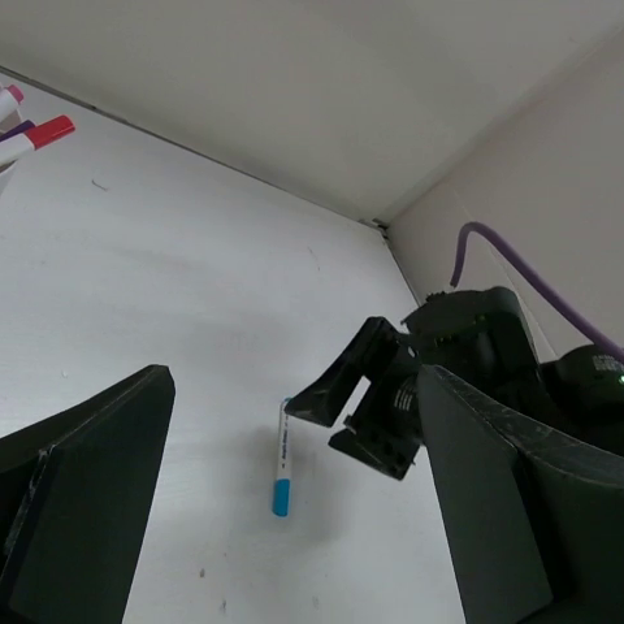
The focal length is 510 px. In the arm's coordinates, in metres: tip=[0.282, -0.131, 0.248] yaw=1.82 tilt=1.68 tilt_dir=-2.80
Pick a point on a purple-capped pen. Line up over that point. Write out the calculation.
Purple-capped pen: pixel (27, 124)
Going straight down, the gripper lands at: (6, 598)
Error right in the image ≈ -0.124 m, after correcting for the viewing angle (in raw pixels, the point is right of the landing spot)
Error up in the image ≈ 0.229 m
Image right, in the arm's axes = (cos(yaw), sin(yaw)) = (cos(1.82), sin(1.82)) = (-0.247, 0.969)
Image up, in the arm's axes = (-sin(yaw), cos(yaw)) = (-0.969, -0.247)
Move = error right * image right + error up * image up = -0.124 * (-0.247, 0.969) + 0.229 * (-0.969, -0.247) = (-0.191, -0.177) m
Goal = tip + move = (0.282, -0.131) + (-0.191, -0.177) = (0.091, -0.308) m
Length of the move = sqrt((-0.191)^2 + (-0.177)^2) = 0.260 m
Lined up already (within 0.02 m)? 0.260 >= 0.02, so no
